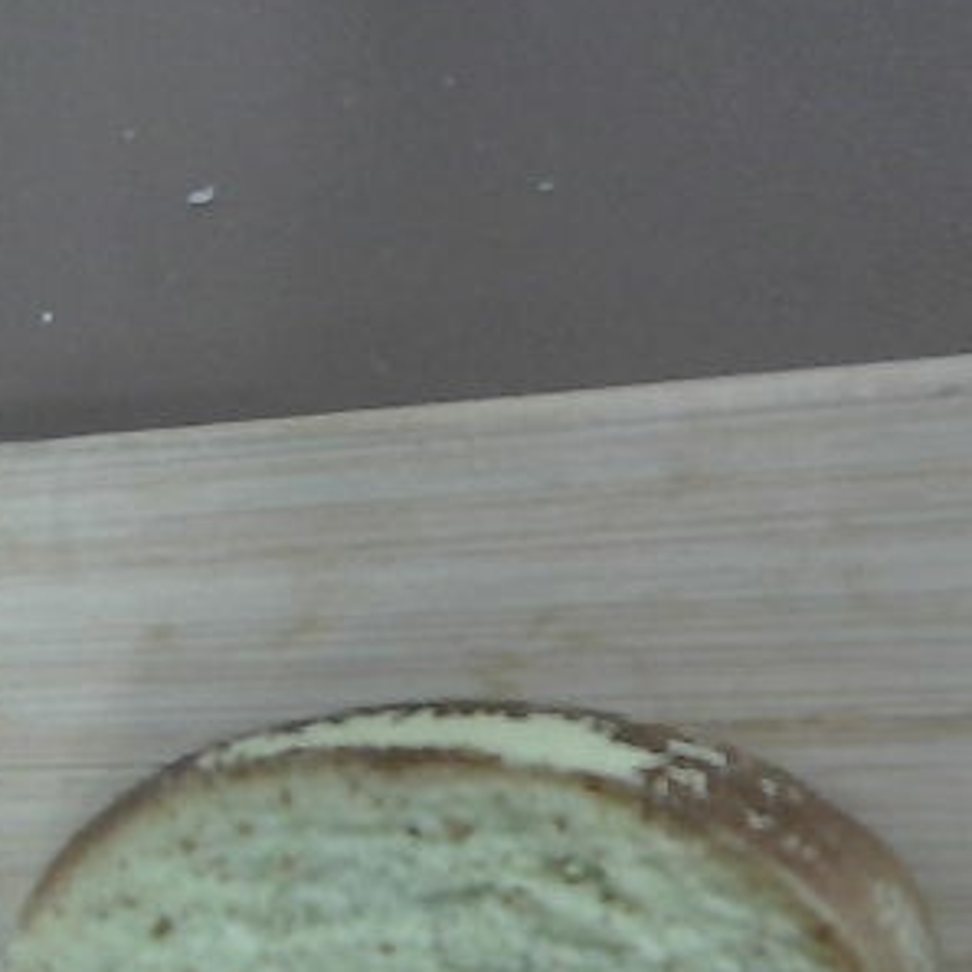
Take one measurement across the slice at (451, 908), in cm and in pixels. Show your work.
Real size: about 9.8 cm
Edges: (24, 908), (921, 908)
Size in pixels = 921 - 24 = 897 px
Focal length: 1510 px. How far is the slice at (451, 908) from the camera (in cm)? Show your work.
Distance = focal length * real size / size in pixels = 1510 * 9.8 / 897 = 16.5 cm
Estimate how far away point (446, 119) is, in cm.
20.2
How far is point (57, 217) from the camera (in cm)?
21.5
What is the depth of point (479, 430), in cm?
17.6
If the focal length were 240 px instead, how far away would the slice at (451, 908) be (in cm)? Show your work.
Distance = focal length * real size / size in pixels = 240 * 9.8 / 897 = 2.6 cm
